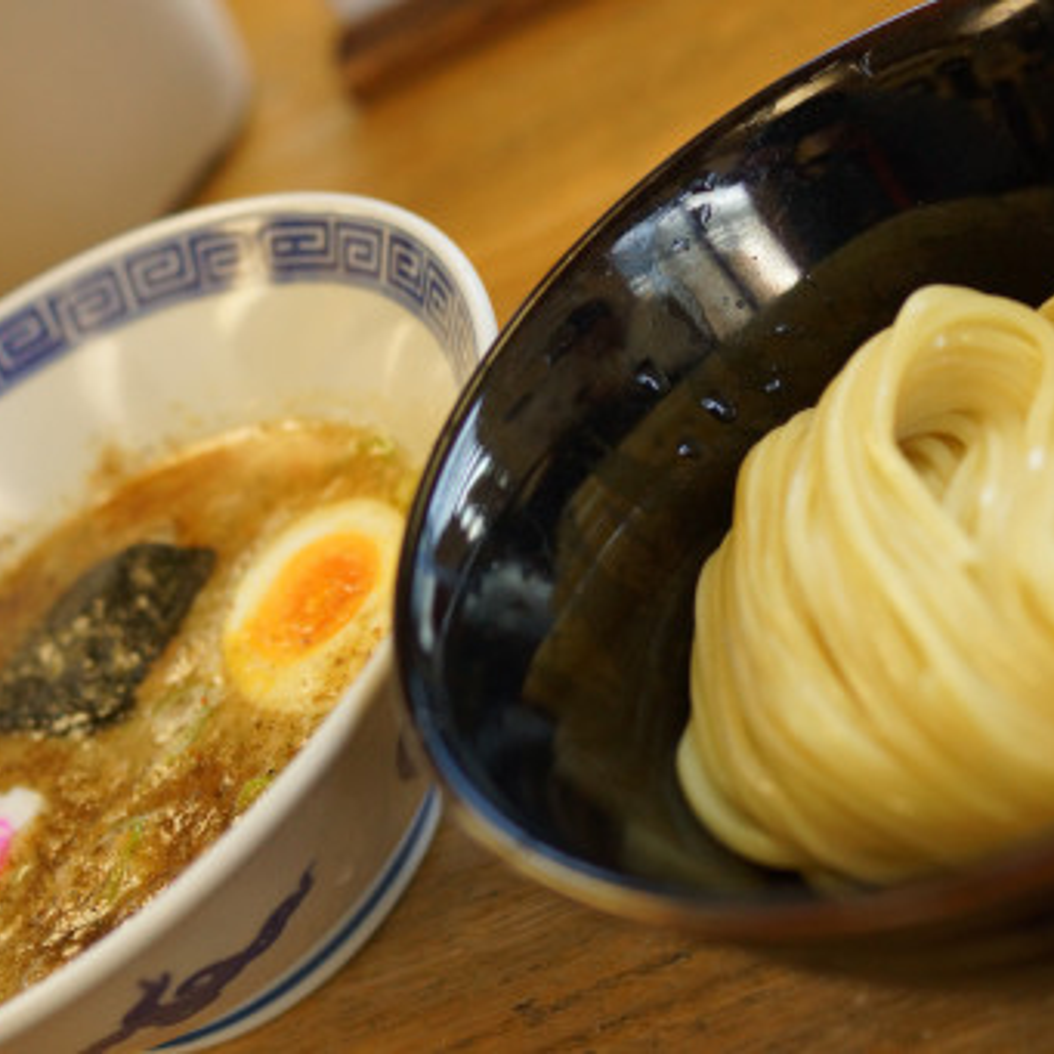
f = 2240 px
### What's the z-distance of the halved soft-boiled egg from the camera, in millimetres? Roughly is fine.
431 mm

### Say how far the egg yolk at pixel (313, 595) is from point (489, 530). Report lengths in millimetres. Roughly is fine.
104 mm

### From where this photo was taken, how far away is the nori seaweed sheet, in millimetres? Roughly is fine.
444 mm

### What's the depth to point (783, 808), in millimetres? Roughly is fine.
317 mm

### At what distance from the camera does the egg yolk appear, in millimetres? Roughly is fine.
434 mm

